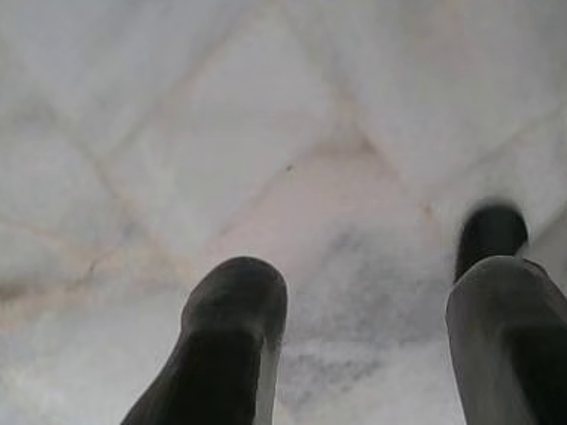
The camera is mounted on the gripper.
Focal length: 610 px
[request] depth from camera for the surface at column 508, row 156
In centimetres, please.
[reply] about 57.0 cm
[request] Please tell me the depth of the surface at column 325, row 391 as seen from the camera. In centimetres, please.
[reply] about 59.2 cm
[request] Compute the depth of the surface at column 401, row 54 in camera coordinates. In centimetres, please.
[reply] about 58.4 cm
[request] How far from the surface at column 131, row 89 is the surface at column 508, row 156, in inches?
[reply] about 14.7 in
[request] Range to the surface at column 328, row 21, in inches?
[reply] about 23.3 in
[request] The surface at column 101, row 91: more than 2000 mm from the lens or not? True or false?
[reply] false
